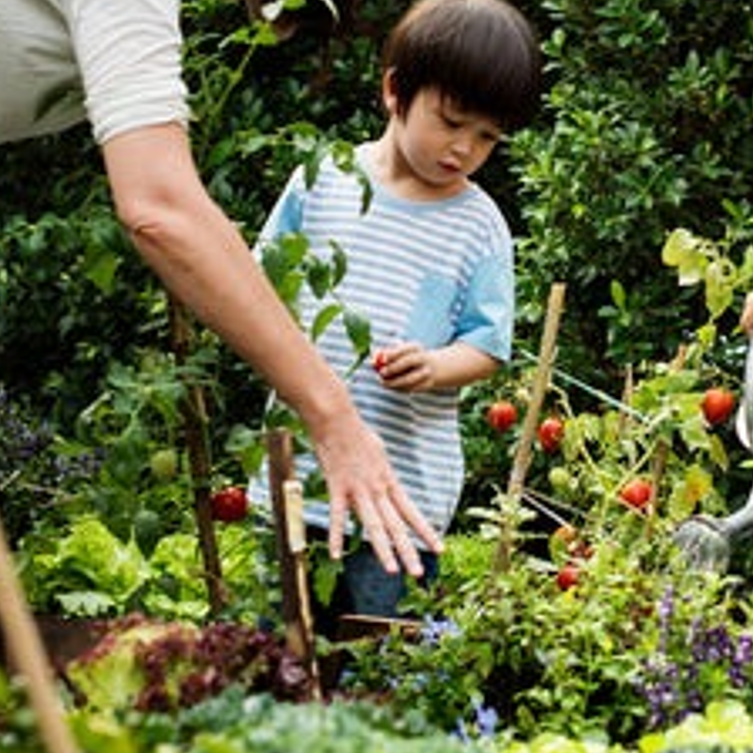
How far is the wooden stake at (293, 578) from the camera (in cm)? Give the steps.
Opposite edges: (283, 426), (310, 693)
Actual size ≈ 38.9 cm
Size in pixels = sqrt((310 - 283)^2 + (693 - 426)^2) = 268 px
Focal length ≈ 1490 px
Depth = focal length * actual size / size in pixels = 1490 * 38.9 / 268 = 216.3 cm
